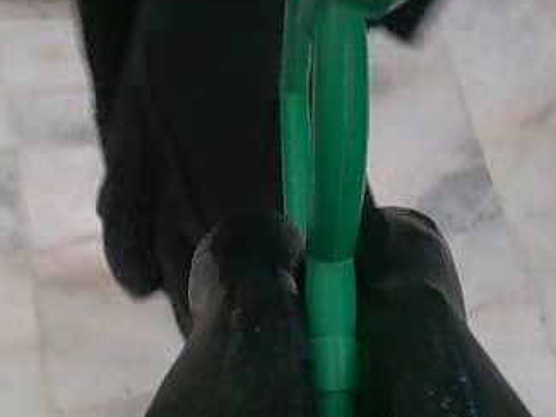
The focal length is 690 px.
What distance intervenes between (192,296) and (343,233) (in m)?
0.02

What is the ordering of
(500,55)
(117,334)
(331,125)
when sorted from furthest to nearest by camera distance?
(500,55) > (117,334) > (331,125)

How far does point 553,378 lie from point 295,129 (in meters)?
0.79

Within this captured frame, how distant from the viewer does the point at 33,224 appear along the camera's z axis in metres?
0.83

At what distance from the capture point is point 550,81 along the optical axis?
962 millimetres

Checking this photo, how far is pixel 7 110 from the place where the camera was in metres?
0.89

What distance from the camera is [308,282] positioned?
77mm

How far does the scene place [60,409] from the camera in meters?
0.75

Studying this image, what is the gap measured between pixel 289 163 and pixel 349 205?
3.3cm

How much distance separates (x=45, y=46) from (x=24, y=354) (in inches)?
16.47

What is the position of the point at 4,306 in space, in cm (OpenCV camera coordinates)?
(-32.0, 11.5, 78.9)

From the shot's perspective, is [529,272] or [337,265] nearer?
[337,265]

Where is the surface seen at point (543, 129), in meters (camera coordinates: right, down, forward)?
(0.354, -0.106, 0.930)

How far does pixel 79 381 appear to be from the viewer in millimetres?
765

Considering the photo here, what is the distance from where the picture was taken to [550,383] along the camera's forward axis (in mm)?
794

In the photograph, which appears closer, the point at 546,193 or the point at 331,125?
the point at 331,125

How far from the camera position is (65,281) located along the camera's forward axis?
0.81 metres

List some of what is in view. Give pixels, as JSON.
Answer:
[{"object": "green hanger", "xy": [334, 156]}]
